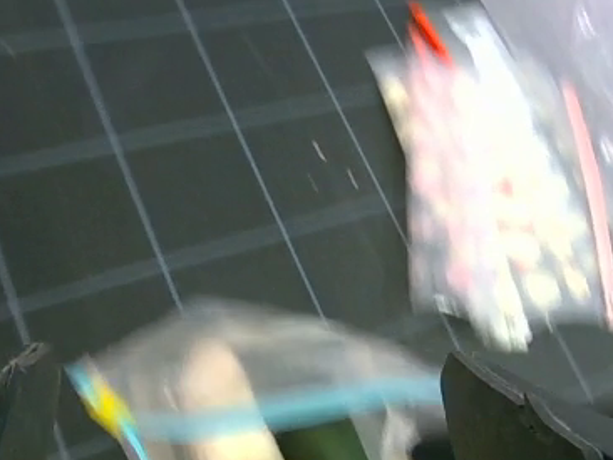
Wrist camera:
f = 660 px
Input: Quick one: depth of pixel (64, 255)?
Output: 18.1 inches.
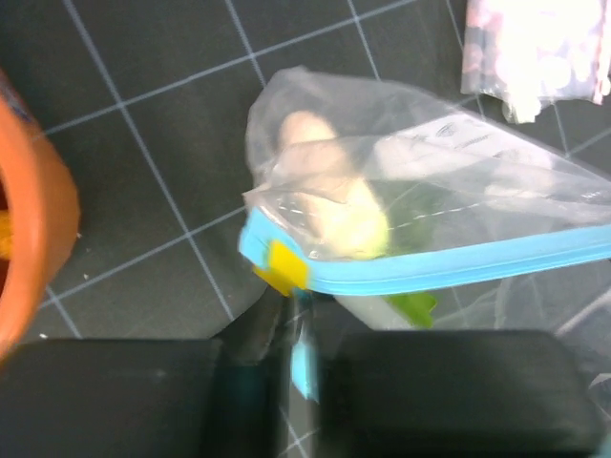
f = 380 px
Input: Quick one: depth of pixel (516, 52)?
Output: 14.1 inches.
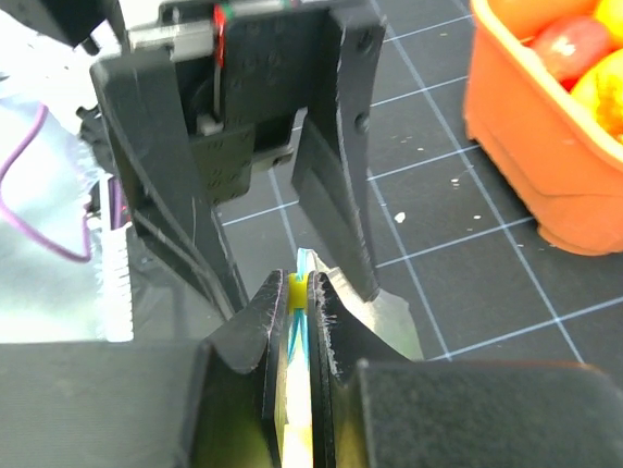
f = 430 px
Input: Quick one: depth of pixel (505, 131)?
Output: 15.7 inches.
